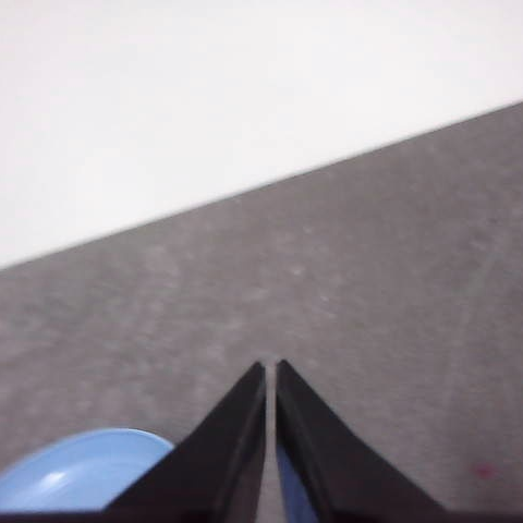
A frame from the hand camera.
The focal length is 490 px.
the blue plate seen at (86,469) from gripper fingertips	28.0 centimeters
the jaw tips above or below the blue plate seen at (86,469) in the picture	above
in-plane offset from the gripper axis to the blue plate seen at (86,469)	12.7 centimeters left; 18.8 centimeters down
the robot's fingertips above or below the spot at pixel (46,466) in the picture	above
